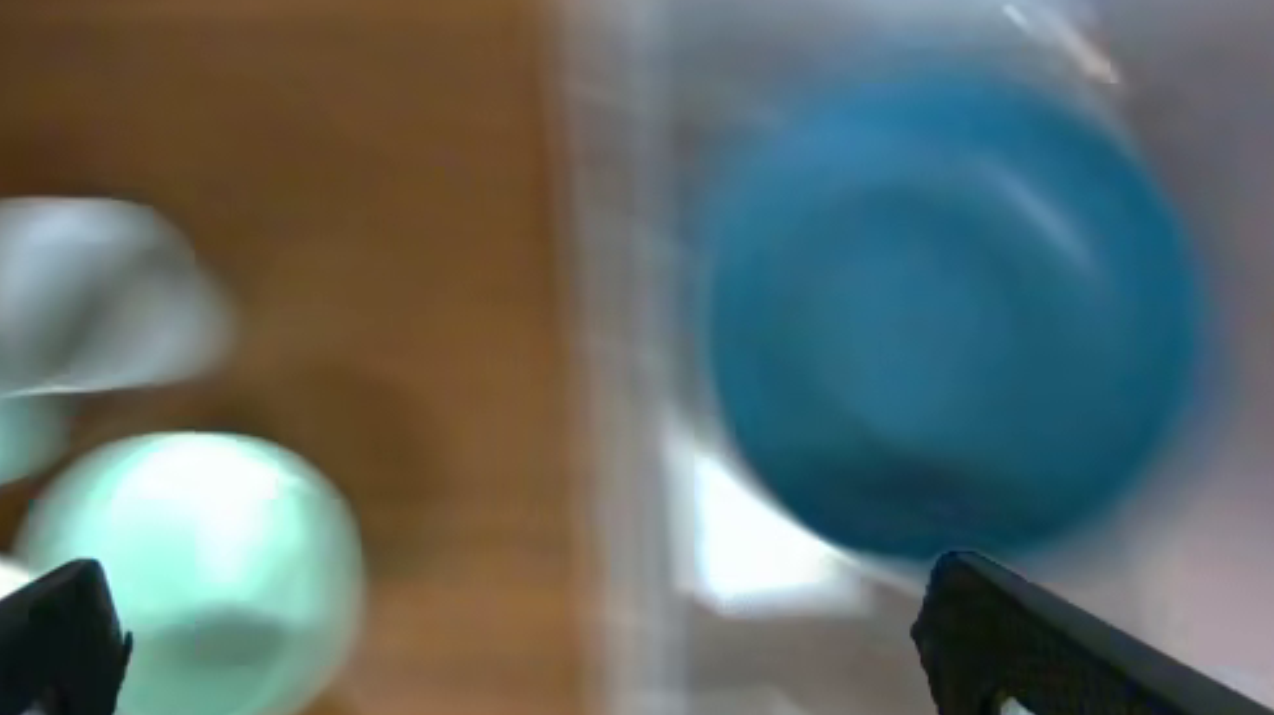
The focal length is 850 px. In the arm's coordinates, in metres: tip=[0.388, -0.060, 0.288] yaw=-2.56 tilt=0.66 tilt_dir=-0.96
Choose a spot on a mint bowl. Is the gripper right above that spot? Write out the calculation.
Mint bowl: at (191, 575)
Spot straight below the gripper: (540, 508)
Offset right in the image ~ -0.158 m
Offset up in the image ~ -0.033 m
Image right, in the arm's axes = (cos(yaw), sin(yaw)) = (cos(-2.56), sin(-2.56)) = (-0.836, -0.549)
Image up, in the arm's axes = (-sin(yaw), cos(yaw)) = (0.549, -0.836)
Move = offset right * image right + offset up * image up = -0.158 * (-0.836, -0.549) + (-0.033) * (0.549, -0.836) = (0.114, 0.114) m
New position = tip + move = (0.388, -0.060) + (0.114, 0.114) = (0.502, 0.054) m
Distance to move = sqrt(0.114**2 + 0.114**2) = 0.161 m
Lined up (within 0.02 m)? 0.161 >= 0.02, so no
